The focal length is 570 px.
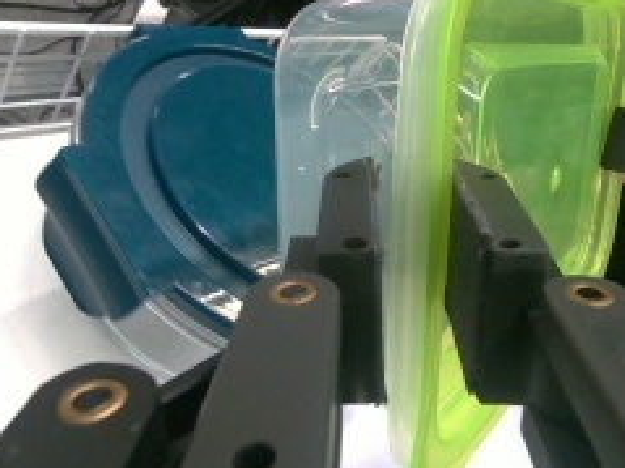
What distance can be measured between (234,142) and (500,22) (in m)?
0.099

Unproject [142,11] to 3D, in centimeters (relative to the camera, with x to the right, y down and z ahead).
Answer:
(-47.1, -62.4, 162.1)

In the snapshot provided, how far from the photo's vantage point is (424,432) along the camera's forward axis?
0.123m

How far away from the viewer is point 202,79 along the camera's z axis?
0.702 feet

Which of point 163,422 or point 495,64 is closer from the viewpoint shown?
point 163,422

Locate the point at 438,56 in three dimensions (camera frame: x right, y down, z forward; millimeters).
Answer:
(22, -31, 96)

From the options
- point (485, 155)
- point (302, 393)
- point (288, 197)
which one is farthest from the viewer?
point (485, 155)

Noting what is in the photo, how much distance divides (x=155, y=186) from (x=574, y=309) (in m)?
0.134

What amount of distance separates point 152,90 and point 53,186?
5.1cm

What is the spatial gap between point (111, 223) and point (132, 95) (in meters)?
0.054

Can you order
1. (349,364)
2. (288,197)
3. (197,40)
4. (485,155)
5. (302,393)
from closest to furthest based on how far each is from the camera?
(302,393), (349,364), (288,197), (485,155), (197,40)

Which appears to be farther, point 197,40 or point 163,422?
point 197,40

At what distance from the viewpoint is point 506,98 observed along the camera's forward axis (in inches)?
7.20

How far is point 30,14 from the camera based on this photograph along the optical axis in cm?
140.4

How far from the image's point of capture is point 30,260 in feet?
0.717

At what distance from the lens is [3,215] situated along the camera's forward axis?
8.78 inches

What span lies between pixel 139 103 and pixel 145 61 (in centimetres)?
2.0

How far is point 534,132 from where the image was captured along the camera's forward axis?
0.634 feet

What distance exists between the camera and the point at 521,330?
0.083m

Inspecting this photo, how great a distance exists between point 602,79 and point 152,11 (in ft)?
5.416

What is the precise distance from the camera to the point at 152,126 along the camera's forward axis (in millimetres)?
186

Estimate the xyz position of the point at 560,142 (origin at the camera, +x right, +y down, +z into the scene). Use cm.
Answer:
(9.2, -3.4, 20.0)

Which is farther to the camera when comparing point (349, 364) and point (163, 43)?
point (163, 43)
